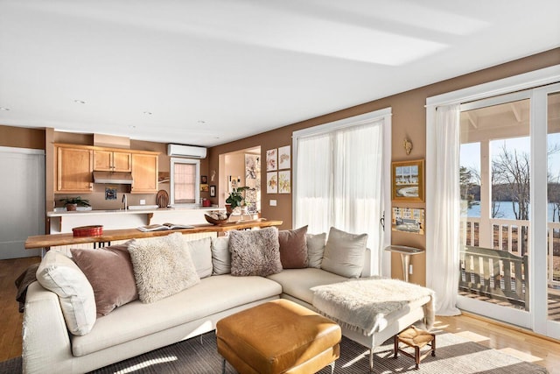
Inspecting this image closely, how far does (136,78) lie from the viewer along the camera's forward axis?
314 centimetres

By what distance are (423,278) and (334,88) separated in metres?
2.47

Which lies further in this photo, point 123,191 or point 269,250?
point 123,191

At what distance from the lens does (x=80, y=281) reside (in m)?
2.01

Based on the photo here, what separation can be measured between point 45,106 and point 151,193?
3.24 metres

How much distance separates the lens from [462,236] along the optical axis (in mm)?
3281

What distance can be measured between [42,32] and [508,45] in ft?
12.3

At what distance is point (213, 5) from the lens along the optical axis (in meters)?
1.88

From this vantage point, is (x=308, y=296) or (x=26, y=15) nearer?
(x=26, y=15)

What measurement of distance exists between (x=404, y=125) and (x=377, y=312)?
240 centimetres

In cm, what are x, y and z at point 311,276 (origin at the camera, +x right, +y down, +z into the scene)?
(33, 96, 312)

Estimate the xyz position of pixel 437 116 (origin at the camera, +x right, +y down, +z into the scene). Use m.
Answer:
(1.79, -0.79, 3.30)

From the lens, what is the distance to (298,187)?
17.1 feet

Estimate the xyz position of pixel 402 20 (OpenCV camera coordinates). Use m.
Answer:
(0.88, -1.19, 2.09)

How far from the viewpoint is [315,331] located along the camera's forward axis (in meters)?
1.94

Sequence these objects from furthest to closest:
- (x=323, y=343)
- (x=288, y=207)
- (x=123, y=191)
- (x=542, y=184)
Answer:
(x=123, y=191), (x=288, y=207), (x=542, y=184), (x=323, y=343)

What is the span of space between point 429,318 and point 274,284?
1.44 m

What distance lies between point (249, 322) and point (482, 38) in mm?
2827

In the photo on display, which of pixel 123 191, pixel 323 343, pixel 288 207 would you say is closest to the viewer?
pixel 323 343

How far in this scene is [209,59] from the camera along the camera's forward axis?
270 cm

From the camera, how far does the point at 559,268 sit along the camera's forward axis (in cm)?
266

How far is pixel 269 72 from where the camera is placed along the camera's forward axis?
2990 mm

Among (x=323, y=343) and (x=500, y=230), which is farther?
(x=500, y=230)
